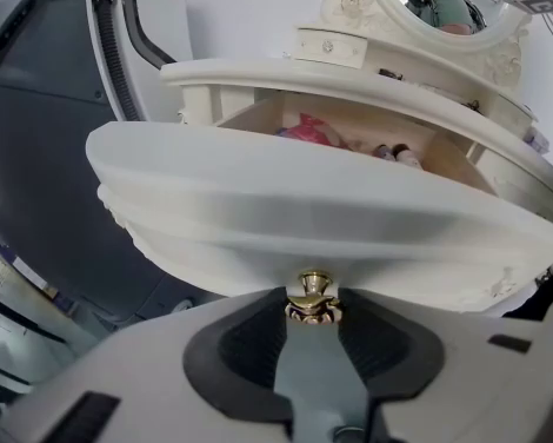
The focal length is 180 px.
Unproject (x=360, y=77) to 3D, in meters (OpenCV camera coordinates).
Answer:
(0.084, -0.153, 0.139)

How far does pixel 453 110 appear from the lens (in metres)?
0.121

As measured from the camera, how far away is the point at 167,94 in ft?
1.165

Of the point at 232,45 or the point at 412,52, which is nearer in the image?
the point at 412,52

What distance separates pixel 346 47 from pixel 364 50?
0.043 metres

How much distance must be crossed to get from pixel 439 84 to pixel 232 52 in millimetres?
685

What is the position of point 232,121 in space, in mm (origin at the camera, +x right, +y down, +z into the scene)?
(-48, -100, 166)

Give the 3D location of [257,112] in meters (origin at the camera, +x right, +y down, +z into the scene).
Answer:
(-0.029, -0.140, 0.208)

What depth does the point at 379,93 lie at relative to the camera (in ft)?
0.457

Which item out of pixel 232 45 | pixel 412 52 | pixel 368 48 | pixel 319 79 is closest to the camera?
pixel 319 79

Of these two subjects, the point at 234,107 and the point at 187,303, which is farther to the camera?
the point at 187,303

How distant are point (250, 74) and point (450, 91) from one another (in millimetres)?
563

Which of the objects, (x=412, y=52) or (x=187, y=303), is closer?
(x=412, y=52)

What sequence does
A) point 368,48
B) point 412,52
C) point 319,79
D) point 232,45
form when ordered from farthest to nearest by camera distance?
1. point 232,45
2. point 368,48
3. point 412,52
4. point 319,79

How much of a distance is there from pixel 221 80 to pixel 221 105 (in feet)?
0.242

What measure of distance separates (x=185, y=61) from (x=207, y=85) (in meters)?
0.052

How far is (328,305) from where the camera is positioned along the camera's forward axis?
0.087 m

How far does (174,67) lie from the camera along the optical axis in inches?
7.46

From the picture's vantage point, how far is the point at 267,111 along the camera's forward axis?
23.2 cm

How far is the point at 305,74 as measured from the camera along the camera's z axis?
0.148m

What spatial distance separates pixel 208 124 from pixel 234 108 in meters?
0.049

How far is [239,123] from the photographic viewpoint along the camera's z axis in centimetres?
17.5

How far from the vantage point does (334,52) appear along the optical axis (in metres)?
0.295
